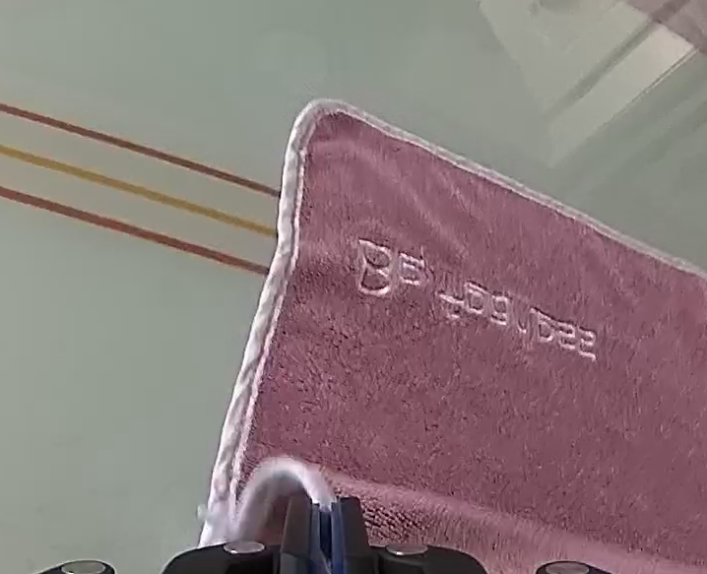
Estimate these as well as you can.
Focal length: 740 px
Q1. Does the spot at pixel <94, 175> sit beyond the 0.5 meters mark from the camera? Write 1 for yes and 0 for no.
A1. 0

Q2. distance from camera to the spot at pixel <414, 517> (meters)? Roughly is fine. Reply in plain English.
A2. Close to 0.27 meters.

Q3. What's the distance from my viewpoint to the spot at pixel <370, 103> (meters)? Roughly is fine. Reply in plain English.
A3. Estimated at 0.37 meters.

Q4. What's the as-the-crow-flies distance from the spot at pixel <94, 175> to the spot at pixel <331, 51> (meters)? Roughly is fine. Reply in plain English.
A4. My estimate is 0.15 meters.

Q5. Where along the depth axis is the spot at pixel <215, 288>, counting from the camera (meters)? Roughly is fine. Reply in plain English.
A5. I'd estimate 0.29 meters.

